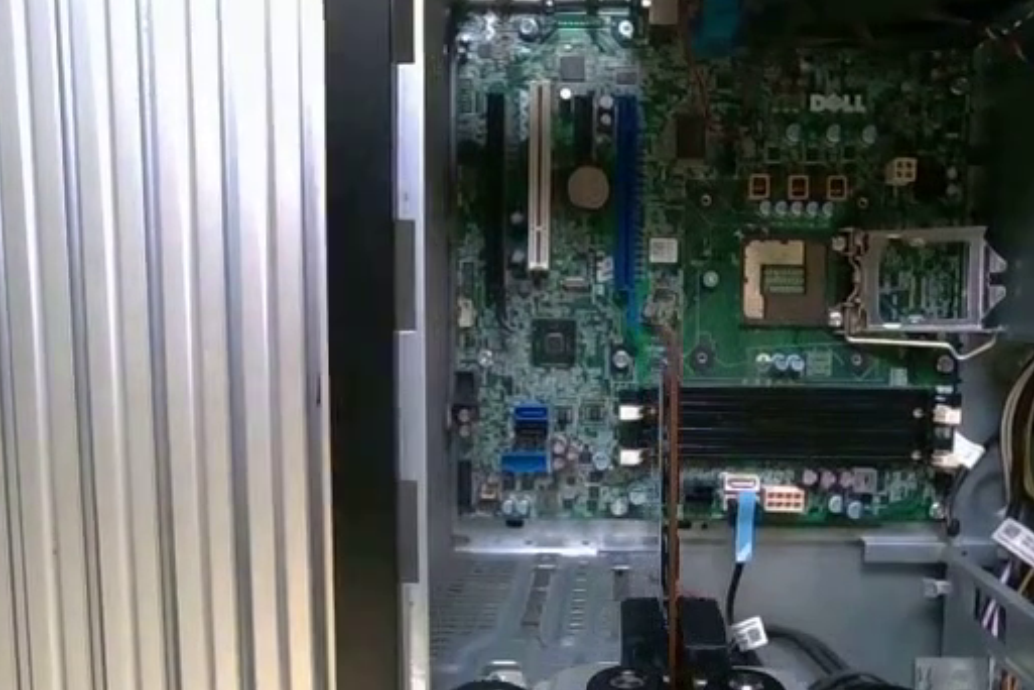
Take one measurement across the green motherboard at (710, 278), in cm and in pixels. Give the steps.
Actual span ≈ 21.9 cm
Opposite edges: (706, 516), (714, 58)
Span in the image = √((714 - 706)² + (516 - 58)²) = 458 px
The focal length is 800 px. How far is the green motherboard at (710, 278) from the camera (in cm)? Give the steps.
Depth = focal length × actual span / span in the image = 800 × 21.9 / 458 = 38.3 cm
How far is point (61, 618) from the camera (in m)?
0.419
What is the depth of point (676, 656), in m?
0.139
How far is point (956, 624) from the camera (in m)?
0.386
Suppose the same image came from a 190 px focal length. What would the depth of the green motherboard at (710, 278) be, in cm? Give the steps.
Depth = focal length × actual span / span in the image = 190 × 21.9 / 458 = 9.1 cm
